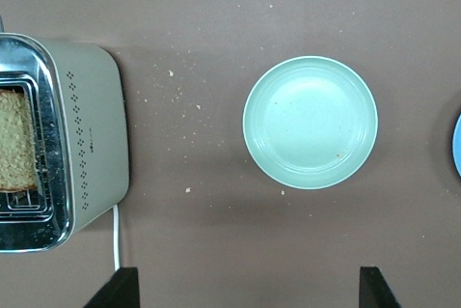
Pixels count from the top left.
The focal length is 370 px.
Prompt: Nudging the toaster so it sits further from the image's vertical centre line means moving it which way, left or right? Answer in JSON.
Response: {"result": "left"}

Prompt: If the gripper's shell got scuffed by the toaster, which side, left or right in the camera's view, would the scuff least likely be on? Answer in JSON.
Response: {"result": "right"}

